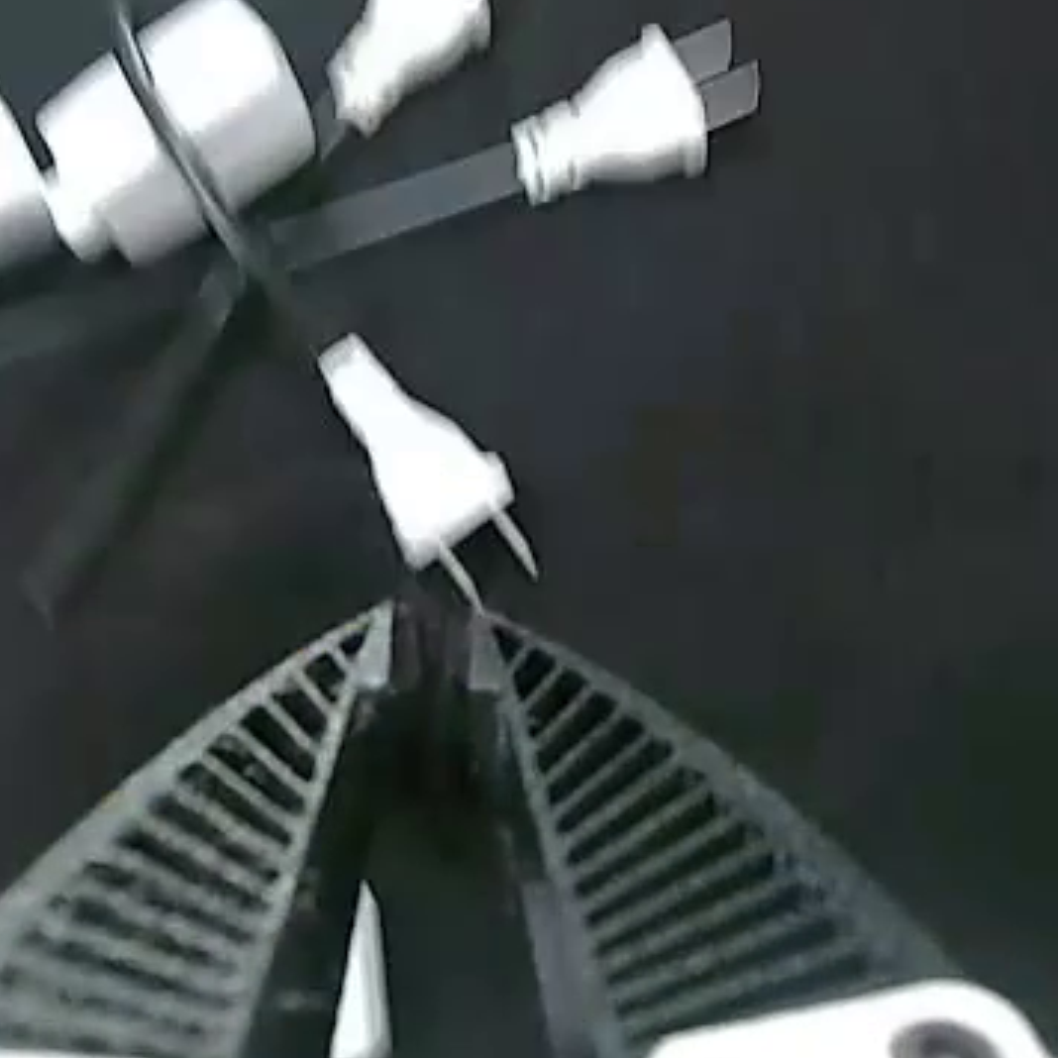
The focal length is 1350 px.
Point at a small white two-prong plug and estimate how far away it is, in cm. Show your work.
Location: (414, 453)
Edges: (374, 488), (474, 442)
Size in the image = √((474 − 374)² + (488 − 442)²) = 110 px
True size ≈ 2.1 cm
Depth = focal length × true size / size in the image = 1350 × 2.1 / 110 = 25.8 cm
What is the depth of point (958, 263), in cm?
27.6
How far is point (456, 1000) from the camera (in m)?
0.227
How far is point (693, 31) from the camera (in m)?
0.299
